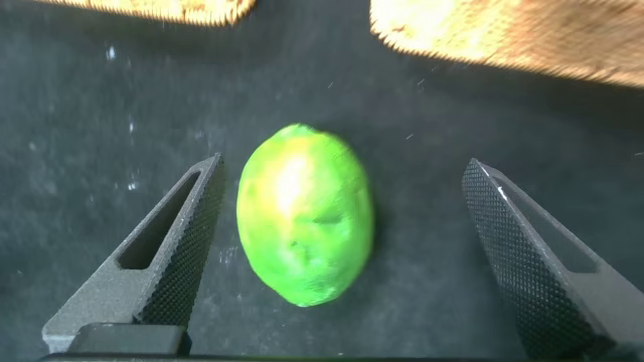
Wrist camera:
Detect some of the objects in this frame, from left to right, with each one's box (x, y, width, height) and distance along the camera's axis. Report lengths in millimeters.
1. green lime: [236, 124, 138, 183], 132 mm
2. woven wicker basket: [370, 0, 274, 85], 147 mm

